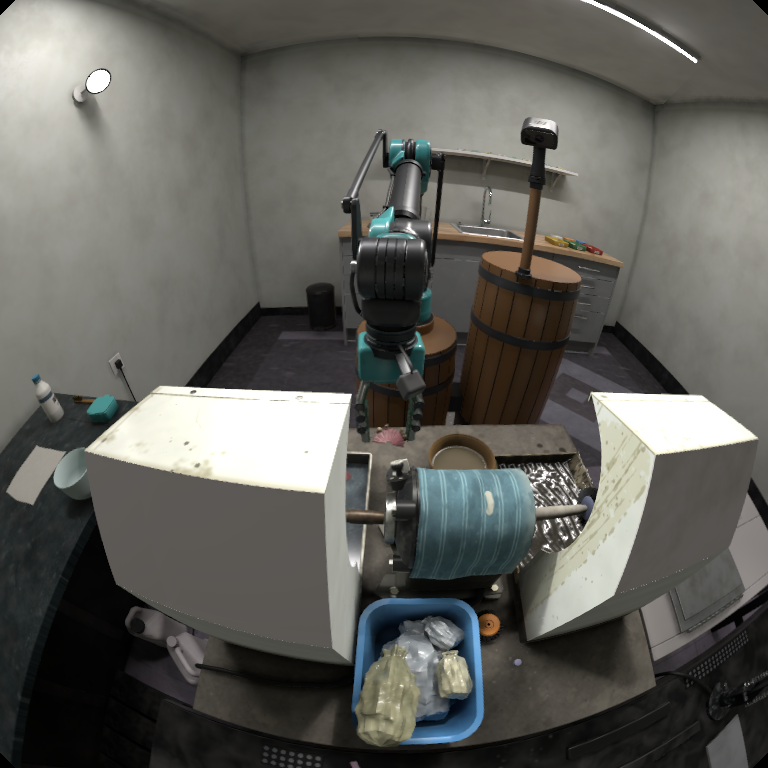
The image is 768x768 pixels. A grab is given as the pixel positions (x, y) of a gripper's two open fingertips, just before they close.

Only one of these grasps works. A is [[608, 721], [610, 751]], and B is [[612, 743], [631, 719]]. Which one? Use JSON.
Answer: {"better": "A", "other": "finger_hits_object"}

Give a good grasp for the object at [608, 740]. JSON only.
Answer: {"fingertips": [[620, 719], [623, 744]]}

